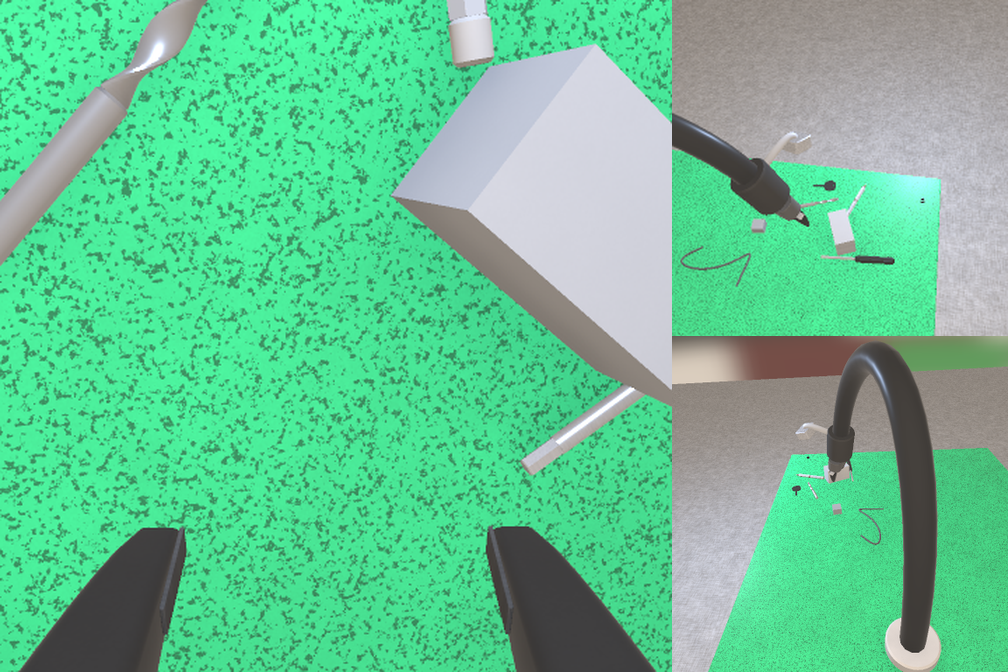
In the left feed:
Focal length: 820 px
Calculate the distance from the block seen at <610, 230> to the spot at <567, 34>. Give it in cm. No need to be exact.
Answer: 6
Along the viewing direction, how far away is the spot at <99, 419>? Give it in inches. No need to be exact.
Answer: 7
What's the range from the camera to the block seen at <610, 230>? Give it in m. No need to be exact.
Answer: 0.16
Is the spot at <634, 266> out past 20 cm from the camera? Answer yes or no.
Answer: no
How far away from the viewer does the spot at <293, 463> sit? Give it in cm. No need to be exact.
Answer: 20
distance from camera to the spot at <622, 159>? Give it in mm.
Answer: 154
